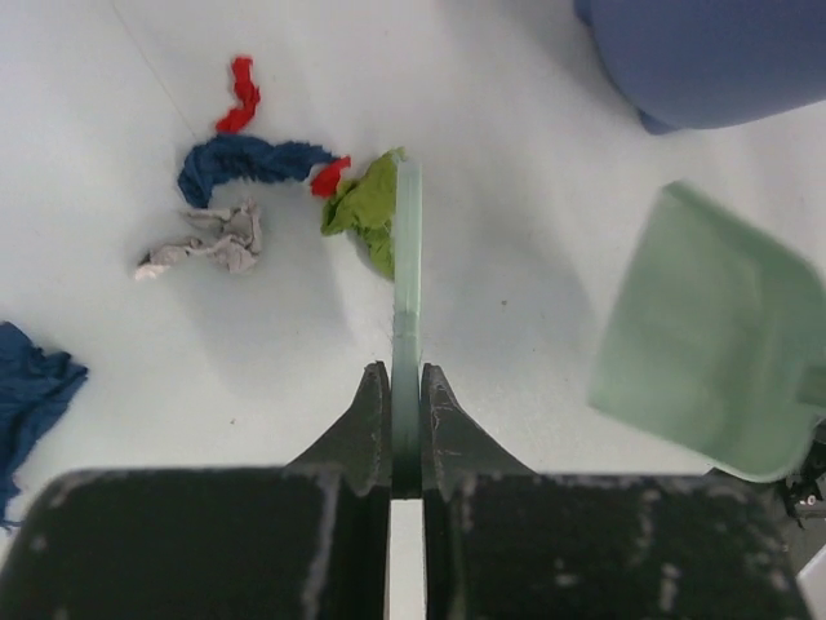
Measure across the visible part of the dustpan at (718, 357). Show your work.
Physical size ~ 14.1 cm
Endpoints: (680, 443), (771, 239)
Apparent size = sqrt((771 - 680)**2 + (443 - 239)**2) = 223 px
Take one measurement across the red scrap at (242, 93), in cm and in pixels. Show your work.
Physical size ~ 5.0 cm
Endpoints: (232, 132), (251, 61)
Apparent size = sqrt((251 - 232)**2 + (132 - 61)**2) = 73 px
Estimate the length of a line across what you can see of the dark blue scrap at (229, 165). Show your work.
Physical size ~ 8.6 cm
Endpoints: (178, 180), (309, 143)
Apparent size = sqrt((309 - 178)**2 + (180 - 143)**2) = 136 px
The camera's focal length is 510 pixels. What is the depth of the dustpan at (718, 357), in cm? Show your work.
Depth = focal length * physical size / apparent size = 510 * 14.1 / 223 = 32.2 cm
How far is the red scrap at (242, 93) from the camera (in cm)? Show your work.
Depth = focal length * physical size / apparent size = 510 * 5.0 / 73 = 34.9 cm
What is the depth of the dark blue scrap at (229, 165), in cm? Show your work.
Depth = focal length * physical size / apparent size = 510 * 8.6 / 136 = 32.2 cm
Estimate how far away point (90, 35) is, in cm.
30.5
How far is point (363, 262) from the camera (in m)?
0.363
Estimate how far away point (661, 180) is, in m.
0.452
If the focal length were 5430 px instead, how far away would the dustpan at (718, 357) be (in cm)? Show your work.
Depth = focal length * physical size / apparent size = 5430 * 14.1 / 223 = 343.3 cm
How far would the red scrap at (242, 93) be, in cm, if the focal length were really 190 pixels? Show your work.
Depth = focal length * physical size / apparent size = 190 * 5.0 / 73 = 13.0 cm
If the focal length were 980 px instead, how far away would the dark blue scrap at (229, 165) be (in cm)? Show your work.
Depth = focal length * physical size / apparent size = 980 * 8.6 / 136 = 62.0 cm
